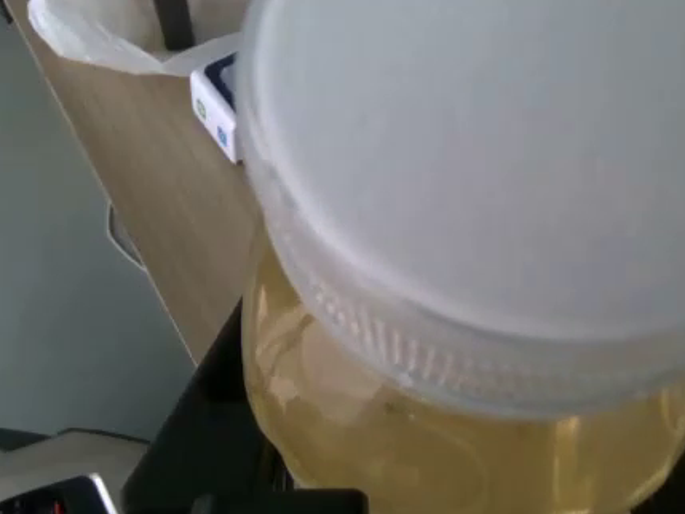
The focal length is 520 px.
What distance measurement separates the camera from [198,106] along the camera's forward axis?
570 mm

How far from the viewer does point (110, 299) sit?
121.1 cm

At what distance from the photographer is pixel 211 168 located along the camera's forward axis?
22.21 inches

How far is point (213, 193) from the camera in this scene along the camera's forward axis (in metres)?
0.544

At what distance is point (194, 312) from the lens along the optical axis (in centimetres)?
46.5

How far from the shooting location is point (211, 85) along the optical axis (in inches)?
21.44

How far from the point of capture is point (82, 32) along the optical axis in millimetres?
556

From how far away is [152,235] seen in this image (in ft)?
1.671

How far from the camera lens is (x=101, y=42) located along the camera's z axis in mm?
559
